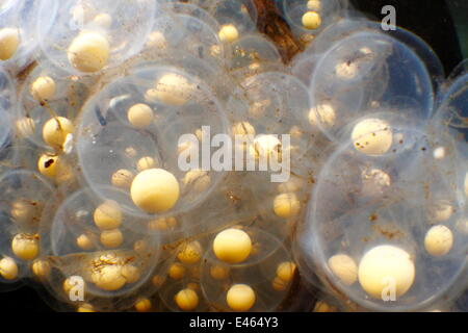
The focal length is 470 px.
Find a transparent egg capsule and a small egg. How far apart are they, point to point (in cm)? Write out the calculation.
Transparent egg capsule: at (151, 141), depth ≈ 5.9 cm
Small egg: at (386, 271), depth ≈ 5.0 cm
Difference in the image plane ≈ 3.0 cm
Depth difference = 5.9 − 5.0 = 0.9 cm
Straight-line distance = √(difference in the image plane² + depth difference²) = √(3.0² + 0.9²) = 3.1 cm
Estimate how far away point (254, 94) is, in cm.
7.4
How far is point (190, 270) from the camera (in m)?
0.072
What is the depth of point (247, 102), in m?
0.072
